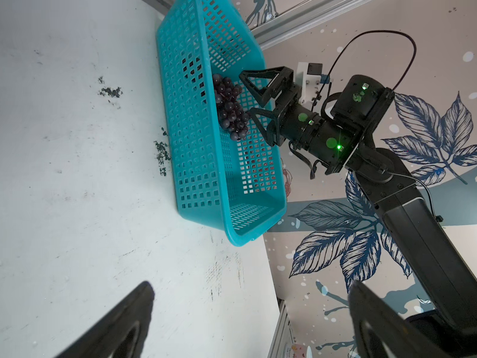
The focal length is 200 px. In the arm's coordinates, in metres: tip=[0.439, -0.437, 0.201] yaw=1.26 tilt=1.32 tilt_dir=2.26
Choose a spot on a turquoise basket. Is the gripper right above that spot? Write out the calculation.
Turquoise basket: at (243, 178)
Spot straight below the gripper: (49, 288)
Gap right in the image: about 0.279 m
Gap up in the image: about 0.217 m
Image right, in the arm's axes = (cos(yaw), sin(yaw)) = (cos(1.26), sin(1.26)) = (0.306, 0.952)
Image up, in the arm's axes = (-sin(yaw), cos(yaw)) = (-0.952, 0.306)
Move = gap right * image right + gap up * image up = 0.279 * (0.306, 0.952) + 0.217 * (-0.952, 0.306) = (-0.121, 0.332) m
Goal = tip + move = (0.439, -0.437) + (-0.121, 0.332) = (0.318, -0.105) m
Length of the move = sqrt((-0.121)^2 + 0.332^2) = 0.353 m
Lined up (within 0.02 m)? 0.353 >= 0.02, so no
